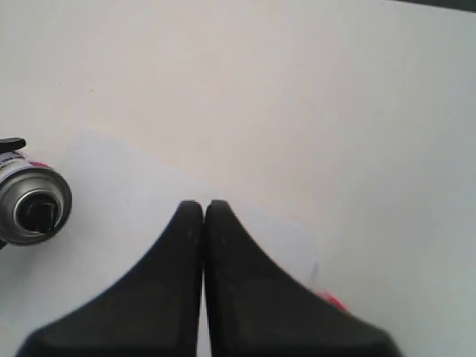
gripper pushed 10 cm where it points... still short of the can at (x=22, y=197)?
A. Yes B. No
A.
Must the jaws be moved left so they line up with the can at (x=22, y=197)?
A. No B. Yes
B.
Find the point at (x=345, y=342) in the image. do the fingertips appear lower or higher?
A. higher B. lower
A.
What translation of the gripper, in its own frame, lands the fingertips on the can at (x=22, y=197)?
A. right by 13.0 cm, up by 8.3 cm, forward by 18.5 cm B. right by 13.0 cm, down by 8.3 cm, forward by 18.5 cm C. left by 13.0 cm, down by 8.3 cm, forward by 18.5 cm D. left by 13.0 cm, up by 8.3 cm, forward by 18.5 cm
C.
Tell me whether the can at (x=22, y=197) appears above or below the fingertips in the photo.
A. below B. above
B.
